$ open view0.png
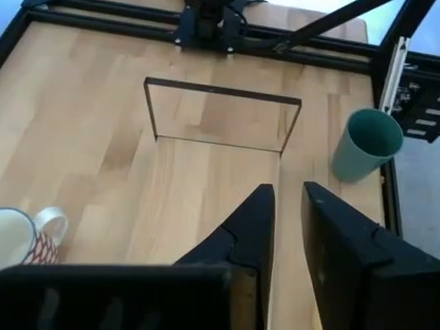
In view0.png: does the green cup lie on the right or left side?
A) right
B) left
A)
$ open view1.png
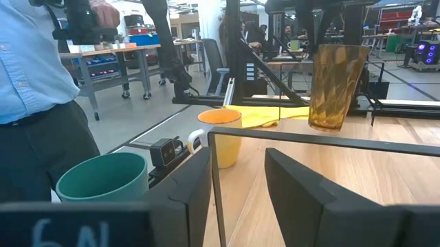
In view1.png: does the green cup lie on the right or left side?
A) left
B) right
A)
